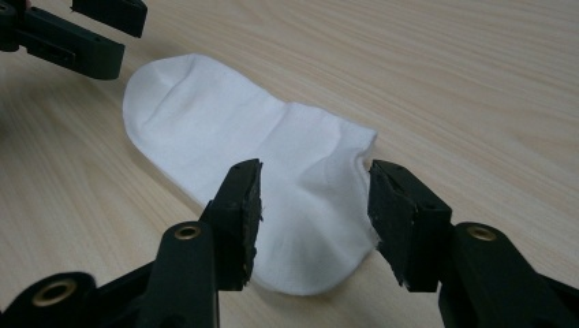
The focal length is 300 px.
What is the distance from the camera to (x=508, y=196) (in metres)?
0.146

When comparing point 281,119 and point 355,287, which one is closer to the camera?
point 355,287

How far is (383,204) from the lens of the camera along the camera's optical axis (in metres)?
0.082

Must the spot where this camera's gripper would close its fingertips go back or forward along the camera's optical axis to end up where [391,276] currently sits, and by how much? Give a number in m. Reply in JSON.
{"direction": "forward", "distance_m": 0.019}

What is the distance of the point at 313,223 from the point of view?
137 millimetres

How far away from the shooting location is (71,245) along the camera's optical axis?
0.155 m

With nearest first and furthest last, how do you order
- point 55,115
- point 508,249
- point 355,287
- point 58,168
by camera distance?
point 508,249, point 355,287, point 58,168, point 55,115

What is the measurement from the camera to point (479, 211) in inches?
5.64

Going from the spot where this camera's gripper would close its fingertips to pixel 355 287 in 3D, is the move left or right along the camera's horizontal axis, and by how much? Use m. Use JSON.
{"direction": "right", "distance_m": 0.021}

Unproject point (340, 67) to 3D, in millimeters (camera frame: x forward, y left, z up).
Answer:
(210, -37, 68)

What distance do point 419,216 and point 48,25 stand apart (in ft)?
0.613

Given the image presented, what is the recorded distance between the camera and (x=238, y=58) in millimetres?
228

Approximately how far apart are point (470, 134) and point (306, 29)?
0.482 feet

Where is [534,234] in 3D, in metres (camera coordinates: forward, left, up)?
(0.135, -0.113, -0.032)

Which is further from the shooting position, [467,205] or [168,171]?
[168,171]

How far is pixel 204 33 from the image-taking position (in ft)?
0.825

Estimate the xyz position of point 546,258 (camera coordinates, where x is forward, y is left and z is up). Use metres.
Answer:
(0.129, -0.113, -0.042)

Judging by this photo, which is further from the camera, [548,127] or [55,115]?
[55,115]

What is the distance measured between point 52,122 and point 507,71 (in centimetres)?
31.4

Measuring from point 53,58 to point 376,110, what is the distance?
0.180 m

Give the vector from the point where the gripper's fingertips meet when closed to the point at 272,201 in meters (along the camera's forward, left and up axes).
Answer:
(0.033, 0.017, -0.012)

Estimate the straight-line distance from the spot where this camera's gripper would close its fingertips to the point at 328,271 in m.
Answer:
0.047

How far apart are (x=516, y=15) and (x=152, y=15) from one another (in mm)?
308

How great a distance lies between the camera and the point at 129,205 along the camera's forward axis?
0.541 ft

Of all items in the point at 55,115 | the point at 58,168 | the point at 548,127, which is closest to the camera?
the point at 548,127

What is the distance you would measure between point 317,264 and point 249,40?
0.607 feet

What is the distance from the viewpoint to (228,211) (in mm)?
69
